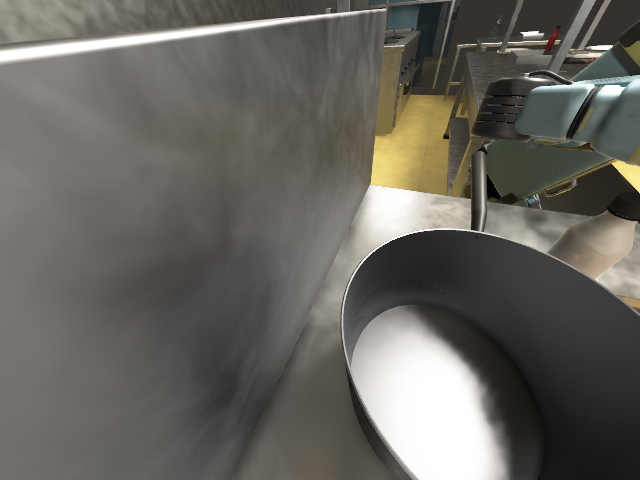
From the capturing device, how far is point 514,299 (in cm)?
32.2

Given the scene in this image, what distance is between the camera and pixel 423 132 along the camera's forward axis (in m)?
3.30

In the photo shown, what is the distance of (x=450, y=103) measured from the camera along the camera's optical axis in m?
4.16

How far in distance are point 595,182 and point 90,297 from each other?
108.38 inches

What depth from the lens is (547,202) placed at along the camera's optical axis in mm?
1604

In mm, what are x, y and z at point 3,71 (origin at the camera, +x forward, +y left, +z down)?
(71, 97, -52)

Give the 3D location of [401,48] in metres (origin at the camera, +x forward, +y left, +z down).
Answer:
(2.552, -0.902, -2.119)

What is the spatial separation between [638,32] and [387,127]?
9.504 feet

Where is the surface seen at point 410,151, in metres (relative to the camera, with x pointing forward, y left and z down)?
(2.894, -1.136, -1.111)

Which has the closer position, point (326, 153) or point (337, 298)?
point (326, 153)

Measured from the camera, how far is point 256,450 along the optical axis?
11.83 inches

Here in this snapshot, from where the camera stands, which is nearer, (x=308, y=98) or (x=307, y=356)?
(x=308, y=98)

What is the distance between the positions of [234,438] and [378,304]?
263 millimetres

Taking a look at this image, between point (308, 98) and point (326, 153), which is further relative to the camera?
point (326, 153)

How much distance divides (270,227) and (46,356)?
16.4 centimetres

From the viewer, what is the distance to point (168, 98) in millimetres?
117

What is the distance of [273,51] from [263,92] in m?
0.03

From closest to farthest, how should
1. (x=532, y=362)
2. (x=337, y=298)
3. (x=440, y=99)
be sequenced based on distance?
1. (x=532, y=362)
2. (x=337, y=298)
3. (x=440, y=99)

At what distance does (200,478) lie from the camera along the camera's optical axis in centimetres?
21.7

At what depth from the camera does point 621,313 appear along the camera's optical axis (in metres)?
0.23

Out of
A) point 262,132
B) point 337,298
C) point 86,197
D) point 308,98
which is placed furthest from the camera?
point 337,298

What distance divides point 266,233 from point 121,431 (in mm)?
163

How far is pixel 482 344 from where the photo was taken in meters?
0.37
